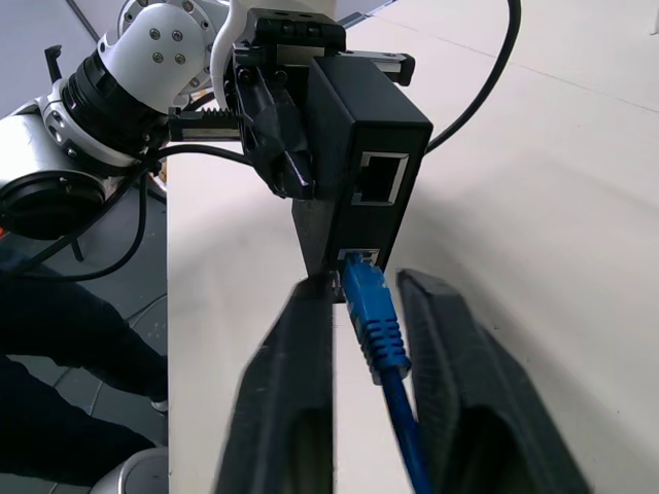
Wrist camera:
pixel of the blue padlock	Not visible
the spot at 499,372 distance from lens	6.3cm
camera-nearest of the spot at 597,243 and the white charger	Not in frame
extra camera distance the spot at 610,352 compared to the box near 360,133	8.7cm
